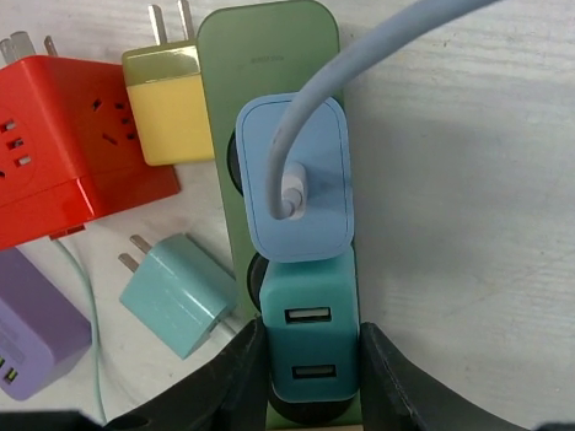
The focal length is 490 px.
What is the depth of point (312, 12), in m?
0.147
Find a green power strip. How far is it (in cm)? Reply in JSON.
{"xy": [258, 50], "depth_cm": 15.1}
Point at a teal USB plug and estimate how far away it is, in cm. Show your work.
Position in the image: (179, 291)
Edges: (145, 325), (209, 257)
Apparent span = √((209 − 145)² + (325 − 257)²) = 93 px
True span ≈ 4.3 cm
Depth = focal length × true span ÷ apparent span = 490 × 4.3 ÷ 93 = 22.7 cm
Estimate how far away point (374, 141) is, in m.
0.196
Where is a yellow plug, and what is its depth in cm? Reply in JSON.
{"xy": [164, 70], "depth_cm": 18.2}
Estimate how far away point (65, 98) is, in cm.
16.9
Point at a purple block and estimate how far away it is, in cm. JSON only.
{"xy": [23, 324], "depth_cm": 24.1}
